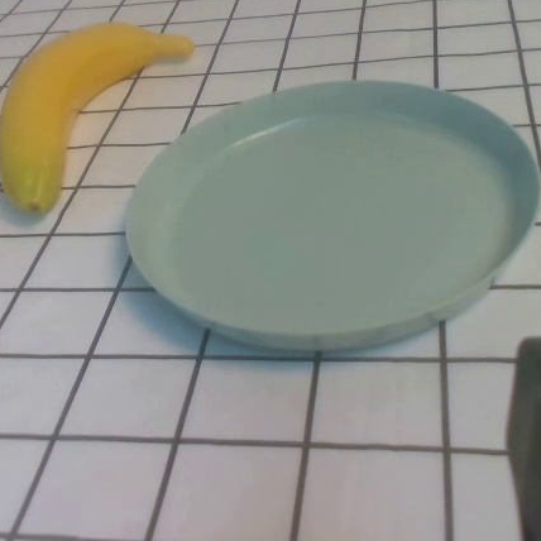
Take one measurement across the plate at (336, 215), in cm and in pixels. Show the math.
Real span ≈ 18.7 cm
Opposite edges: (127, 242), (540, 190)
Span in pixels = √((540 - 127)² + (242 - 190)²) = 416 px
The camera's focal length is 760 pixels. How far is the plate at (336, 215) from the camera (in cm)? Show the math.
Depth = focal length · real span / span in pixels = 760 · 18.7 / 416 = 34.2 cm
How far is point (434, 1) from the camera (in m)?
0.540
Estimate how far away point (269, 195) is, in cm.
38.7
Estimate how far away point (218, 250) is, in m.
0.360
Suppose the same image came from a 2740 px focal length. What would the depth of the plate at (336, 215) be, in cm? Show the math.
Depth = focal length · real span / span in pixels = 2740 · 18.7 / 416 = 123.2 cm
